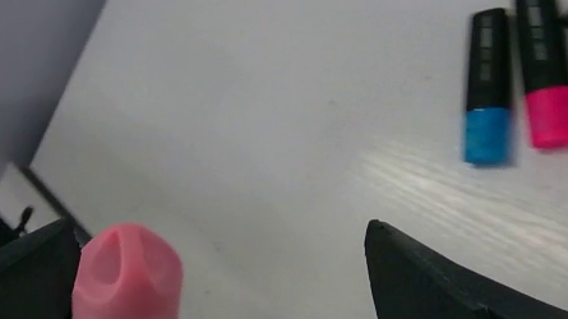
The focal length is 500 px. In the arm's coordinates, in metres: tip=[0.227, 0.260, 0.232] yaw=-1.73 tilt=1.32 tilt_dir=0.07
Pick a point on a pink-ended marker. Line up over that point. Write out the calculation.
Pink-ended marker: pixel (544, 70)
Spot straight below the gripper: (463, 298)
Gap right in the image ≈ 0.070 m
Gap up in the image ≈ 0.125 m
Image right, in the arm's axes = (cos(yaw), sin(yaw)) = (cos(-1.73), sin(-1.73)) = (-0.159, -0.987)
Image up, in the arm's axes = (-sin(yaw), cos(yaw)) = (0.987, -0.159)
Move = gap right × image right + gap up × image up = 0.070 × (-0.159, -0.987) + 0.125 × (0.987, -0.159) = (0.112, -0.089) m
Goal = tip + move = (0.227, 0.260) + (0.112, -0.089) = (0.339, 0.171) m
Length of the move = √(0.112² + (-0.089)²) = 0.143 m
Lined up before moving (within 0.02 m)? 0.143 ≥ 0.02, so no
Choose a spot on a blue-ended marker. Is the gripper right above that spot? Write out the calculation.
Blue-ended marker: pixel (486, 89)
Spot straight below the gripper: (463, 298)
Gap right in the image ≈ 0.038 m
Gap up in the image ≈ 0.124 m
Image right, in the arm's axes = (cos(yaw), sin(yaw)) = (cos(-1.73), sin(-1.73)) = (-0.159, -0.987)
Image up, in the arm's axes = (-sin(yaw), cos(yaw)) = (0.987, -0.159)
Move = gap right × image right + gap up × image up = 0.038 × (-0.159, -0.987) + 0.124 × (0.987, -0.159) = (0.116, -0.057) m
Goal = tip + move = (0.227, 0.260) + (0.116, -0.057) = (0.343, 0.203) m
Length of the move = √(0.116² + (-0.057)²) = 0.129 m
Lined up (within 0.02 m)? 0.129 ≥ 0.02, so no
